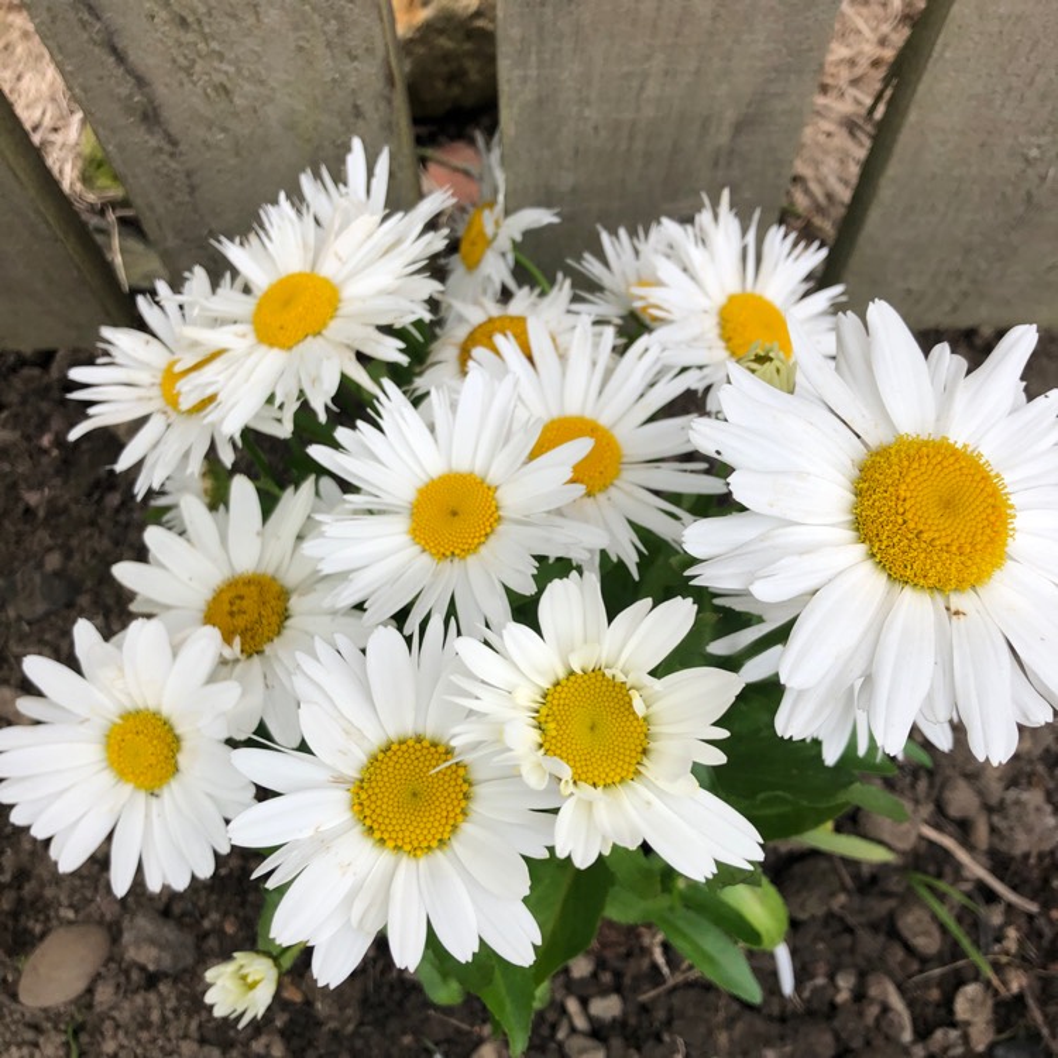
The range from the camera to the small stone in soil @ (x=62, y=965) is 53.4 centimetres.
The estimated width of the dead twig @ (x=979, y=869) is 0.5 centimetres.
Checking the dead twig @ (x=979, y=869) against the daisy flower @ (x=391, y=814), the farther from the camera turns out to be the dead twig.
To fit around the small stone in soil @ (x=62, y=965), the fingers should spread 2.2 centimetres.
